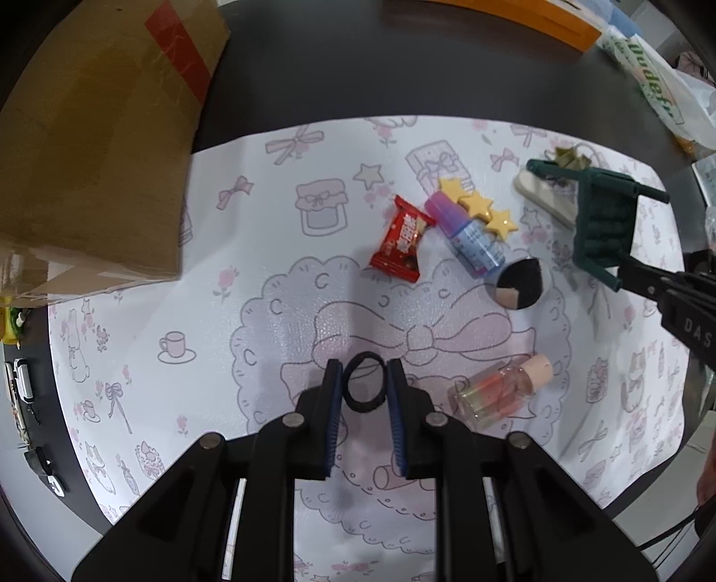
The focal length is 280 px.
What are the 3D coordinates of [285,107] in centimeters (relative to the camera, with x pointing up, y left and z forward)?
(16.5, 6.9, 19.2)

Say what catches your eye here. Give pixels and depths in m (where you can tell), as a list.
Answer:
- patterned mat (223,340): 0.182 m
- black hair tie (358,405)
- black sponge (521,281): 0.152 m
- red candy wrapper (402,241)
- yellow star clip (476,204): 0.177 m
- clear peach-capped bottle (499,392)

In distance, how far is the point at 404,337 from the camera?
183 mm

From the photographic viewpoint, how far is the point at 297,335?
18.2cm

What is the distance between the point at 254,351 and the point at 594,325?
0.950 feet

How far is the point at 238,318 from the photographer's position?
0.18 m

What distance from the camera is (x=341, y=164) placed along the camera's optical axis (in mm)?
191

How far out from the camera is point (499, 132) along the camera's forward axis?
19.6cm

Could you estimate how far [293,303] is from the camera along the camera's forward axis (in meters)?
0.18

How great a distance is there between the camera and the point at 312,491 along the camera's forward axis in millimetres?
172

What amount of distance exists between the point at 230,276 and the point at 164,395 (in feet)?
0.41

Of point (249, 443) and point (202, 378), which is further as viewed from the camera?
point (202, 378)

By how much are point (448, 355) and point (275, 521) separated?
0.16m

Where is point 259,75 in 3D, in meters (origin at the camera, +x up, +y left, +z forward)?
(0.218, 0.103, 0.192)

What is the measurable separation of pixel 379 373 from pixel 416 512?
14.2cm

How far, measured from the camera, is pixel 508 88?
0.658 ft

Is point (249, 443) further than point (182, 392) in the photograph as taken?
No
